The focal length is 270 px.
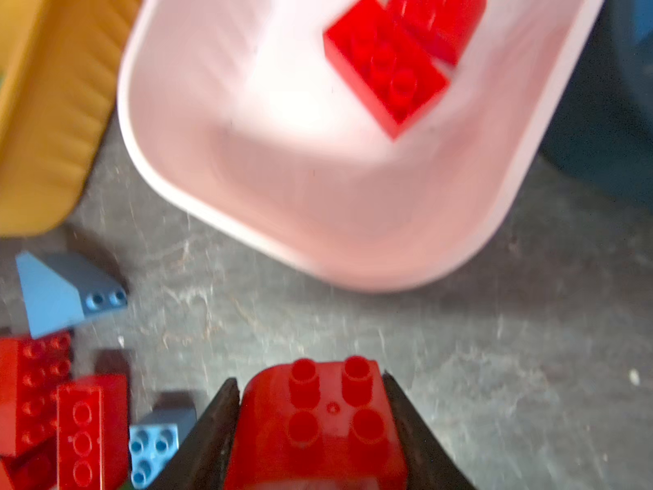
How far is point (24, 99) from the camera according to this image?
125 millimetres

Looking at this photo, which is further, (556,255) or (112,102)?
(112,102)

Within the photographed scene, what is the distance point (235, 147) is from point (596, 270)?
0.689ft

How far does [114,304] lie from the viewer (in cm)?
16.8

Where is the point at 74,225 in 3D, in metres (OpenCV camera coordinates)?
(-0.184, -0.013, 0.185)

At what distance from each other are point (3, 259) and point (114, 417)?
0.486 ft

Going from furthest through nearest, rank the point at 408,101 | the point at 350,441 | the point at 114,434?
the point at 114,434
the point at 408,101
the point at 350,441

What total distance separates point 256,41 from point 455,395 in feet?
0.753

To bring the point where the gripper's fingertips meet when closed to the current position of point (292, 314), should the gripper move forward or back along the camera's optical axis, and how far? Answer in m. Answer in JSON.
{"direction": "forward", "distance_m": 0.073}

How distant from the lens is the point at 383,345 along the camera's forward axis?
0.163 meters

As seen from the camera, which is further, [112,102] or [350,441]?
[112,102]

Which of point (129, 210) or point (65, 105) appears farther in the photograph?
point (129, 210)

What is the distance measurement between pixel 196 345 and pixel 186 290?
0.033m

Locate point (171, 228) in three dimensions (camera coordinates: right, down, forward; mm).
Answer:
(-105, -10, 177)

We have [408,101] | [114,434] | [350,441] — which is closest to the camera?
[350,441]

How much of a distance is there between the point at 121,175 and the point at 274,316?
14.3cm

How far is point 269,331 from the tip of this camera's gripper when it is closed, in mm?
79

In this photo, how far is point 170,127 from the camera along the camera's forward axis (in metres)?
0.131

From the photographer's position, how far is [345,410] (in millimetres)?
75

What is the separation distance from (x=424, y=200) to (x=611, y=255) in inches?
3.77

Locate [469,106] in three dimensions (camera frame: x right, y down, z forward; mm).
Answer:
(78, -72, 157)

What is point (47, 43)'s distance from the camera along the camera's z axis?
0.414ft

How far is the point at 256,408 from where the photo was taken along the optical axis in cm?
7.6

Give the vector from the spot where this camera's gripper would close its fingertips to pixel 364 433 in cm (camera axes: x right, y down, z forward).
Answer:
(1.8, -0.4, -2.3)

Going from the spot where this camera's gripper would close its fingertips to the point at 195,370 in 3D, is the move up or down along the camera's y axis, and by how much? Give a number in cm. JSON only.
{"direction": "down", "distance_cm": 2.8}

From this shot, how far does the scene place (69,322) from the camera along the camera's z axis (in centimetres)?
15.0

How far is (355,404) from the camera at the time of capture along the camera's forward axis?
0.252 ft
